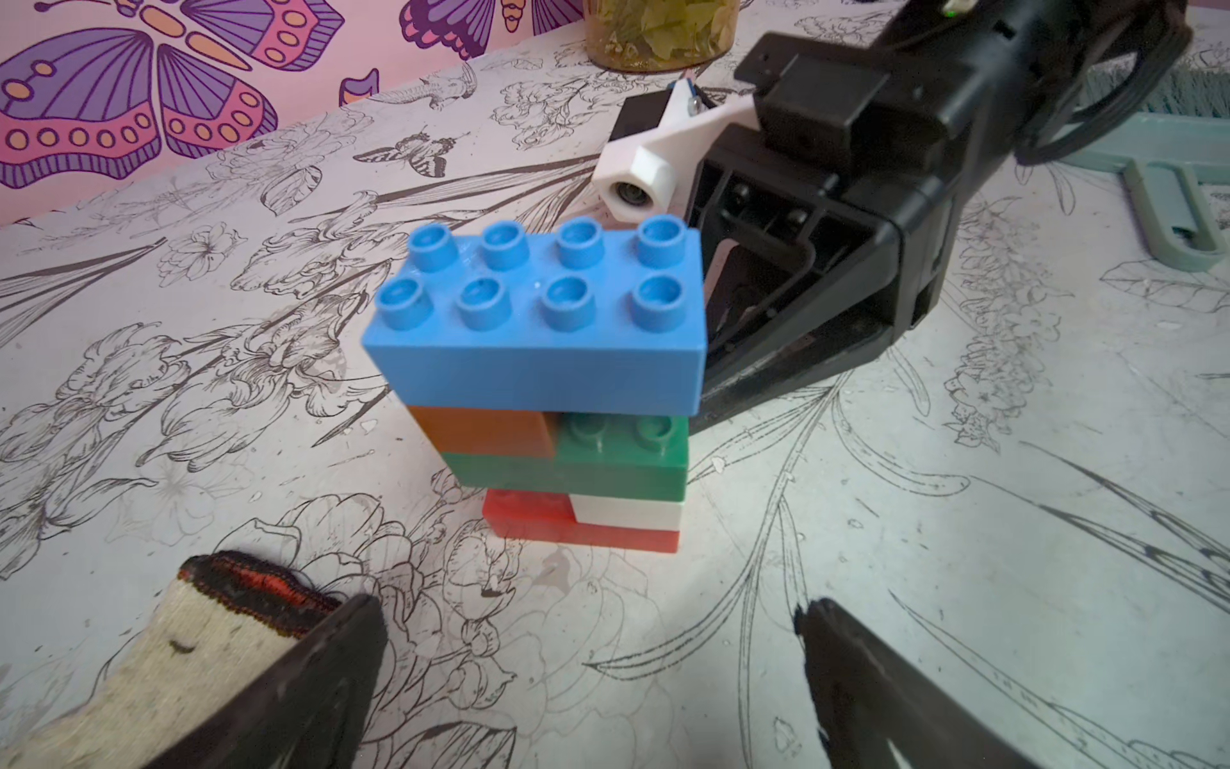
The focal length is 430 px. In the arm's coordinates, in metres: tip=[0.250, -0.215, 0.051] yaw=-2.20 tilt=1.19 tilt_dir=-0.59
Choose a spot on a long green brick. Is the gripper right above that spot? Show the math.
Long green brick: pixel (598, 465)
Going straight down, the gripper lands at: (610, 664)
Gap right in the picture ≈ 0.002 m
Gap up in the picture ≈ 0.030 m
Picture right, in the arm's axes = (cos(yaw), sin(yaw)) = (cos(-2.20), sin(-2.20)) = (-0.589, -0.808)
Picture up, in the arm's axes = (-sin(yaw), cos(yaw)) = (0.808, -0.589)
Move = gap right × picture right + gap up × picture up = 0.002 × (-0.589, -0.808) + 0.030 × (0.808, -0.589) = (0.023, -0.019) m
Target = tip + move = (0.250, -0.215) + (0.023, -0.019) = (0.273, -0.234) m
Length of the move = √(0.023² + (-0.019)²) = 0.030 m
Lined up (within 0.02 m)? 0.030 ≥ 0.02, so no
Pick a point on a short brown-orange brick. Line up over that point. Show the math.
Short brown-orange brick: pixel (483, 430)
Going straight down, the gripper lands at: (610, 664)
Gap right in the picture ≈ -0.024 m
Gap up in the picture ≈ 0.032 m
Picture right, in the arm's axes = (cos(yaw), sin(yaw)) = (cos(-2.20), sin(-2.20)) = (-0.589, -0.808)
Picture up, in the arm's axes = (-sin(yaw), cos(yaw)) = (0.808, -0.589)
Move = gap right × picture right + gap up × picture up = -0.024 × (-0.589, -0.808) + 0.032 × (0.808, -0.589) = (0.040, 0.001) m
Target = tip + move = (0.250, -0.215) + (0.040, 0.001) = (0.290, -0.214) m
Length of the move = √(0.040² + 0.001²) = 0.040 m
Lined up before the move (within 0.02 m)? 0.040 ≥ 0.02, so no
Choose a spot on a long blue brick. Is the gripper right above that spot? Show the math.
Long blue brick: pixel (540, 347)
Going straight down, the gripper lands at: (610, 664)
Gap right in the picture ≈ -0.005 m
Gap up in the picture ≈ 0.029 m
Picture right, in the arm's axes = (cos(yaw), sin(yaw)) = (cos(-2.20), sin(-2.20)) = (-0.589, -0.808)
Picture up, in the arm's axes = (-sin(yaw), cos(yaw)) = (0.808, -0.589)
Move = gap right × picture right + gap up × picture up = -0.005 × (-0.589, -0.808) + 0.029 × (0.808, -0.589) = (0.026, -0.013) m
Target = tip + move = (0.250, -0.215) + (0.026, -0.013) = (0.276, -0.228) m
Length of the move = √(0.026² + (-0.013)²) = 0.029 m
Lined up (within 0.02 m)? 0.029 ≥ 0.02, so no
